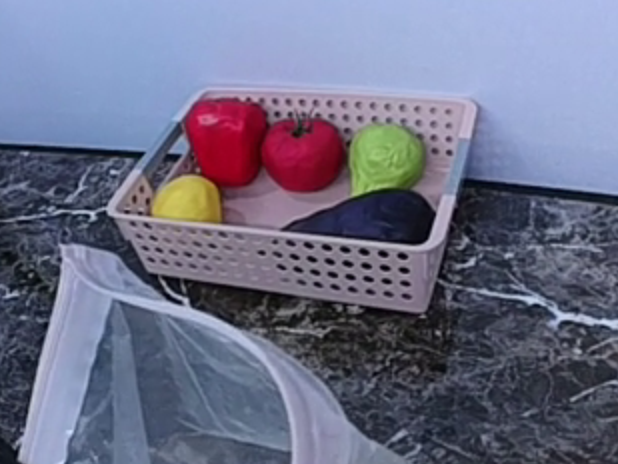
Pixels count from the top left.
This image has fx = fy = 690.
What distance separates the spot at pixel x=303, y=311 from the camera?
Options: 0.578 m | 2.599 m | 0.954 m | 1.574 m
0.578 m
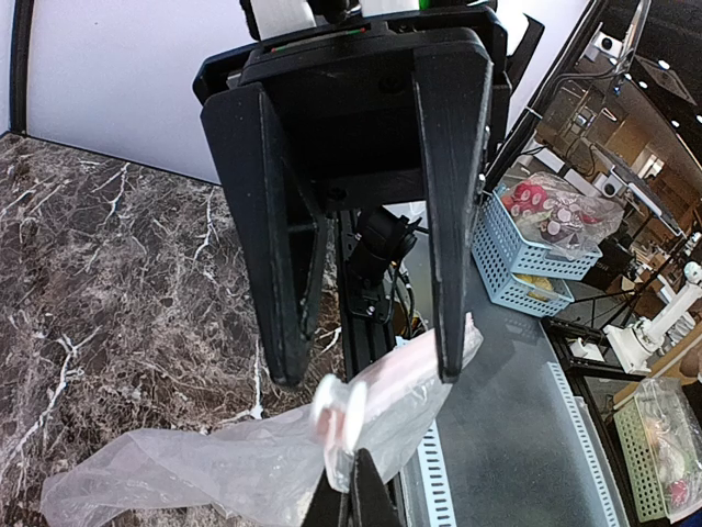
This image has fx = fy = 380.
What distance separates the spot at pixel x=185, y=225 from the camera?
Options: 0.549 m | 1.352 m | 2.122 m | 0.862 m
0.549 m
